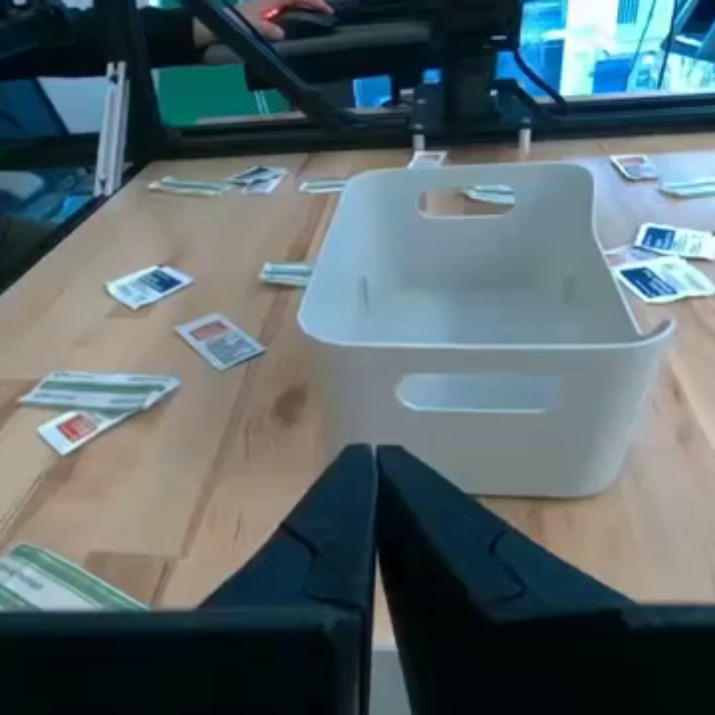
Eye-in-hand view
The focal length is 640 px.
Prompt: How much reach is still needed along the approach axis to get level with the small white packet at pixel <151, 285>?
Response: approximately 36 cm

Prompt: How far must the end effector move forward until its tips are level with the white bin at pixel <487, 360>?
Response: approximately 12 cm

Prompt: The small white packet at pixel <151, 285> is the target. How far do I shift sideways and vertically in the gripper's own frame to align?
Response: left 13 cm / down 6 cm

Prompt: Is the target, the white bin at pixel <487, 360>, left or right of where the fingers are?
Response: right

